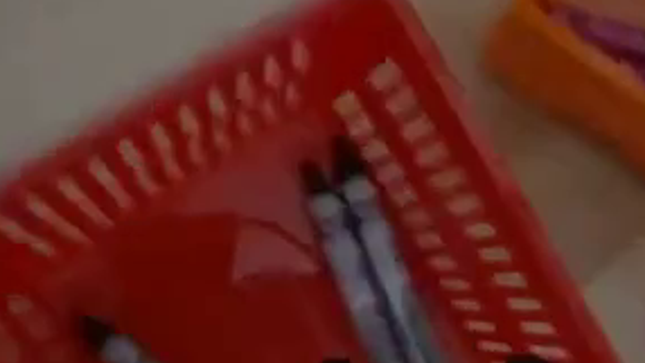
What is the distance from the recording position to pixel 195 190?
0.198 m

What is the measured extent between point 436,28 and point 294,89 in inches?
2.13

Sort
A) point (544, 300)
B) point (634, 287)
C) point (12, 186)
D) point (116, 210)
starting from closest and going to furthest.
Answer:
point (12, 186) < point (544, 300) < point (116, 210) < point (634, 287)

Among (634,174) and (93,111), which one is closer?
(93,111)

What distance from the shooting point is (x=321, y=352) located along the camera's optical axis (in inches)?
7.90

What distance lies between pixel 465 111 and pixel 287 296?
75 millimetres

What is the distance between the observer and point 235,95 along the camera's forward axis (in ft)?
0.546

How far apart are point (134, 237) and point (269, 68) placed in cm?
6.2

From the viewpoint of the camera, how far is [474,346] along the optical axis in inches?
7.89

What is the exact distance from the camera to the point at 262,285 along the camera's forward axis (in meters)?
0.199

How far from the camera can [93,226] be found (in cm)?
18.9

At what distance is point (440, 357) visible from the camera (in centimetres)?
20.0

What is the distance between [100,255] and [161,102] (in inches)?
2.46

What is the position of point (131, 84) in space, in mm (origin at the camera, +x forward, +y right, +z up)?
(198, -49, 25)

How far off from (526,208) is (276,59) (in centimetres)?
6.3

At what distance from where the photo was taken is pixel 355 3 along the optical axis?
0.156 meters

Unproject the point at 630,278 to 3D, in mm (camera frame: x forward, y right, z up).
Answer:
(224, 98, -31)

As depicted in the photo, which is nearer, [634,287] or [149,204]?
[149,204]

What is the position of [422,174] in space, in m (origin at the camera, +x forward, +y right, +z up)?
(0.177, 0.024, 0.001)

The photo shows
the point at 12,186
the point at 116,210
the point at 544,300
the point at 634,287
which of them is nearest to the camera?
the point at 12,186

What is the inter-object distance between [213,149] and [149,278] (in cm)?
3.8

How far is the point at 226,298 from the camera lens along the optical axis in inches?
7.78
